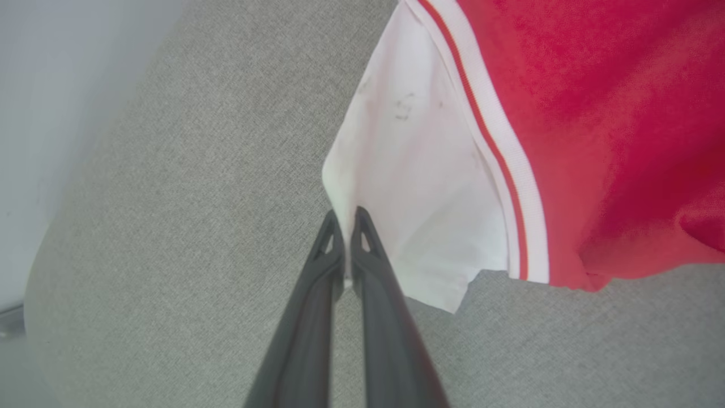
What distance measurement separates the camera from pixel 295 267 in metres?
0.182

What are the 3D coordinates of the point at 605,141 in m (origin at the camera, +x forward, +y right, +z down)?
(0.138, 0.129, -0.028)

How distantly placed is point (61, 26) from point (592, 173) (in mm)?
491

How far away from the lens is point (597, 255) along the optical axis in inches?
5.71

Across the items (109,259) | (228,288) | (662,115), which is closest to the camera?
(662,115)

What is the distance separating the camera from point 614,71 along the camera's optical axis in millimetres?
137

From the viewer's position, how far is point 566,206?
0.478ft

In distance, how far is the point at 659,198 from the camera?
0.435 ft

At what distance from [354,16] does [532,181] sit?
0.470 feet

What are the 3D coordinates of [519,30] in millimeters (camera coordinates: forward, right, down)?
(146, 87, -90)

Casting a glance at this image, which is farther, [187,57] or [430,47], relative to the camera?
[187,57]

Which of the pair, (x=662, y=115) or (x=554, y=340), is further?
(x=554, y=340)

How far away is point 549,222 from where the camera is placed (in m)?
0.148

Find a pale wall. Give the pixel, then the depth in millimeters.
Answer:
[57, 84], 317 millimeters

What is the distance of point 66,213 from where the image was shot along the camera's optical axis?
0.242 m

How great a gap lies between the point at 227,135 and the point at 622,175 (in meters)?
0.237

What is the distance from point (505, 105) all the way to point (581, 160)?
0.049m

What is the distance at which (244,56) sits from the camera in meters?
0.190
